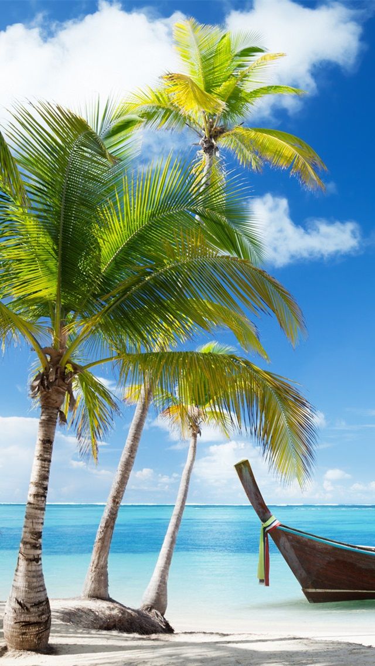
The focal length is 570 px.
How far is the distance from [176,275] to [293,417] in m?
1.87

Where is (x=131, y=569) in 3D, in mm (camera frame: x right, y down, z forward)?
(-2362, 9979, 24000)

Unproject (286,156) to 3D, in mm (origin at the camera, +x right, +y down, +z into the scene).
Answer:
(1925, -3444, 11086)

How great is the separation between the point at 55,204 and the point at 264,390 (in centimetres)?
277

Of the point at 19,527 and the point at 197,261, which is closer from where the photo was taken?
the point at 197,261

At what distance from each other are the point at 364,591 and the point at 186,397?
8.35m

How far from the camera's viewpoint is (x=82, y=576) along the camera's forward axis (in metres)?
20.5

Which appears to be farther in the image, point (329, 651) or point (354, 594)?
point (354, 594)

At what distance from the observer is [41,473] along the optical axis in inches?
214

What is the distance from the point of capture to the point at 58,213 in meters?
5.56

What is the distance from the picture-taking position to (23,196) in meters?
5.45

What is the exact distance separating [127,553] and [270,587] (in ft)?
50.4

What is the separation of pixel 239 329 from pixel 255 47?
7655 mm

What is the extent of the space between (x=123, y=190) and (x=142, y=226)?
1.47ft

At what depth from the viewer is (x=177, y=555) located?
1164 inches

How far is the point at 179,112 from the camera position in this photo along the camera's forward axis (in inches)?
429

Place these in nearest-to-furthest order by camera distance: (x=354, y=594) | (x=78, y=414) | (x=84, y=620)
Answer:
(x=84, y=620), (x=78, y=414), (x=354, y=594)

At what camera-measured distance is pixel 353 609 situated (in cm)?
1237

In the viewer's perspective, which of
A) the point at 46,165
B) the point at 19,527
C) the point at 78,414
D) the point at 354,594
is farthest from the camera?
the point at 19,527

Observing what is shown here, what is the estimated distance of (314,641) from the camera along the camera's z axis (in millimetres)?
6422

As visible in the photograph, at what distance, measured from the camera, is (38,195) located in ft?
18.2

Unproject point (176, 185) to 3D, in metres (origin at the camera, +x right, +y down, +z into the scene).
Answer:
(-0.12, -1.52, 5.86)

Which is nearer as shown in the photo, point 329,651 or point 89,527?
point 329,651
